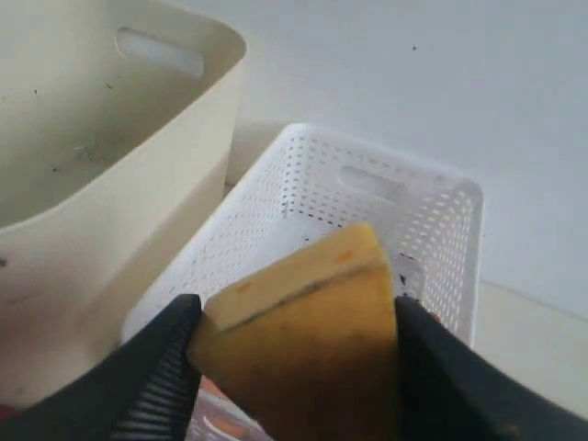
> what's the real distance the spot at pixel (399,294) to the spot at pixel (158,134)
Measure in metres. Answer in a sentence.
In the real scene, the spot at pixel (399,294) and the spot at pixel (158,134) are separated by 0.214 m, point to point.
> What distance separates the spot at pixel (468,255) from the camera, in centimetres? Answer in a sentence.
The spot at pixel (468,255) has a depth from the camera of 26.6 cm.
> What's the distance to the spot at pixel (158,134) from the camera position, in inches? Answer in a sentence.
Measured from the camera, the spot at pixel (158,134) is 8.1 in away.
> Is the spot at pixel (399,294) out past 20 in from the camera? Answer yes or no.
No
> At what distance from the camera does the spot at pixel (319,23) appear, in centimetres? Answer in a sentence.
The camera sees the spot at pixel (319,23) at a depth of 29.5 cm.
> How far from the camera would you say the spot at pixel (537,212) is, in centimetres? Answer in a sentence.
Measured from the camera, the spot at pixel (537,212) is 31.5 cm away.
